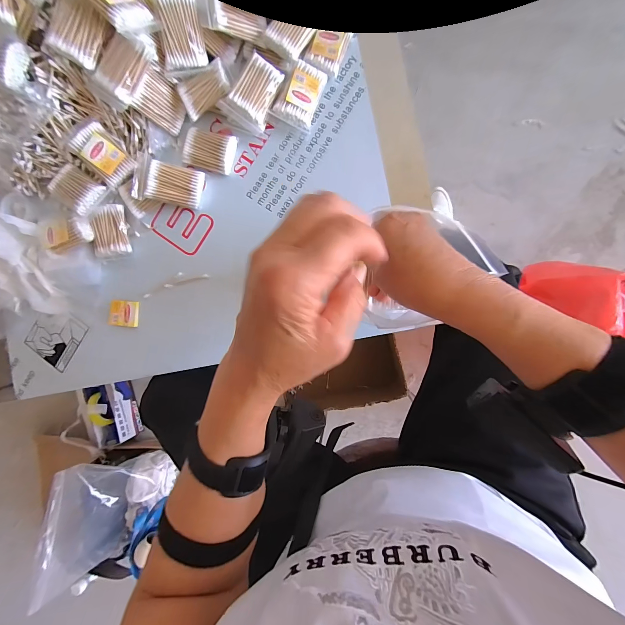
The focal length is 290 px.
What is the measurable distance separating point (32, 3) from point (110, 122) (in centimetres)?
12.3

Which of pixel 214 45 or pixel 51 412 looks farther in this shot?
pixel 51 412

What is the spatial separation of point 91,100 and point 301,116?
0.968 ft

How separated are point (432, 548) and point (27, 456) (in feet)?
4.593

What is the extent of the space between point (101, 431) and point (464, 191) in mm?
1304

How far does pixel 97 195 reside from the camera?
42.7 centimetres

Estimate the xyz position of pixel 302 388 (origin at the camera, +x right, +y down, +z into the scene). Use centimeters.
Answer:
(-3.2, 23.1, 87.3)

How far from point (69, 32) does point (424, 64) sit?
90.7cm

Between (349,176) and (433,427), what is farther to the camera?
(349,176)

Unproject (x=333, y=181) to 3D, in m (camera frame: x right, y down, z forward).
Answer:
(0.031, -0.199, 0.435)

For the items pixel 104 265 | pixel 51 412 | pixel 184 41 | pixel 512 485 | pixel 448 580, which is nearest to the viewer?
pixel 448 580

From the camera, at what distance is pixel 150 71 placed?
38.6cm

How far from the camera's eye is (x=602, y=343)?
16.4 cm

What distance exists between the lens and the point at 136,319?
0.463 meters

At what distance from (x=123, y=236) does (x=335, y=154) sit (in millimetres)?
351

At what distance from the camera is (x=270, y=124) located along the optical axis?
1.421ft

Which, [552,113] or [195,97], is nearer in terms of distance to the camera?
[195,97]

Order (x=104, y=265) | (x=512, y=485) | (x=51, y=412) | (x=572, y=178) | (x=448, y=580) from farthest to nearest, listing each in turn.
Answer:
1. (x=51, y=412)
2. (x=572, y=178)
3. (x=104, y=265)
4. (x=512, y=485)
5. (x=448, y=580)

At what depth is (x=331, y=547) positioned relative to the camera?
0.630ft

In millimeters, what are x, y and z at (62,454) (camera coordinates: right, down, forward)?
(-883, 501, 1011)

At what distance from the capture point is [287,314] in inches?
5.39

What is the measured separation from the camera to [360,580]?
0.166 m

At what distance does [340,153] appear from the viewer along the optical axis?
43.1cm
